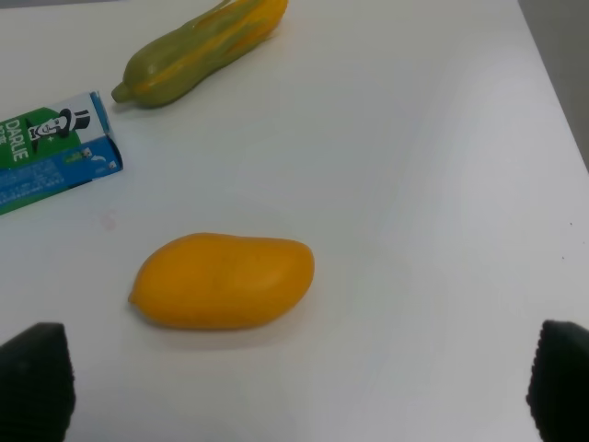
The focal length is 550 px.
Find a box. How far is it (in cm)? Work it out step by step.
Pixel: (58, 147)
Endpoints: (34, 111), (62, 190)
Size in pixels = √((62 - 34)² + (190 - 111)²) = 84 px
Real size ≈ 6.9 cm
Depth = focal length × real size / size in pixels = 550 × 6.9 / 84 = 45.2 cm
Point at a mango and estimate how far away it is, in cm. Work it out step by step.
Pixel: (205, 280)
Endpoints: (135, 280), (311, 280)
Size in pixels = 311 - 135 = 176 px
Real size ≈ 11.5 cm
Depth = focal length × real size / size in pixels = 550 × 11.5 / 176 = 35.9 cm
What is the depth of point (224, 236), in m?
0.38
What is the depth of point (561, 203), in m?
0.43
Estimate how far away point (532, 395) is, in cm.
12.2
